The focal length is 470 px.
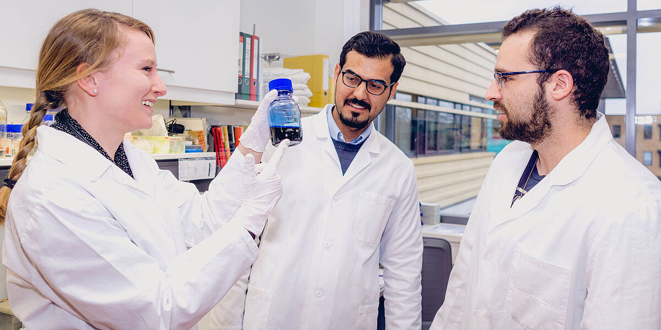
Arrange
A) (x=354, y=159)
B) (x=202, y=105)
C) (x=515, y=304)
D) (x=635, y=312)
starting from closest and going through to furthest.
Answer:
(x=635, y=312) → (x=515, y=304) → (x=354, y=159) → (x=202, y=105)

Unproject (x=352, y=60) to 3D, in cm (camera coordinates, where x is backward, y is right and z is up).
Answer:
(-162, 8, 36)

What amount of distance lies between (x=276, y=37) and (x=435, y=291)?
6.44ft

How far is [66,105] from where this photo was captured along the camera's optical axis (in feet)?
3.50

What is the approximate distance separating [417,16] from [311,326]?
104 inches

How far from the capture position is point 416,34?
336 centimetres

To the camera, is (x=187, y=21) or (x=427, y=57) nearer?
(x=187, y=21)

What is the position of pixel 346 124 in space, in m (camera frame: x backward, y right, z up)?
(-1.60, 0.05, 0.14)

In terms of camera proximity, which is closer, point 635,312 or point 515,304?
point 635,312

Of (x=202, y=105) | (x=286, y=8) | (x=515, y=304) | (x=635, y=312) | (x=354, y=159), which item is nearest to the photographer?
(x=635, y=312)

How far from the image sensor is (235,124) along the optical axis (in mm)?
2715

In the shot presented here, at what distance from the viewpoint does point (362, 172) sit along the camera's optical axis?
5.25 feet

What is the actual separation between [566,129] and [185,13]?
5.32ft

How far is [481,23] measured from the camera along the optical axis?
317 centimetres

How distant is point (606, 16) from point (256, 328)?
2783 mm

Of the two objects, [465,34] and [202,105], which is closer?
[202,105]

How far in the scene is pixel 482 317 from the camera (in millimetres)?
1296

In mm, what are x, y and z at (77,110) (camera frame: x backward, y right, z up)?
(-1058, -572, 124)

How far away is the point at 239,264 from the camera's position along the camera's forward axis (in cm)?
105

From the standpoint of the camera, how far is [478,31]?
318 centimetres

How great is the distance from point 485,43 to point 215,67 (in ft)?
6.75

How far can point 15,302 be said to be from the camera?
1.02 m

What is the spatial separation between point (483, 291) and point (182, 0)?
1699 mm
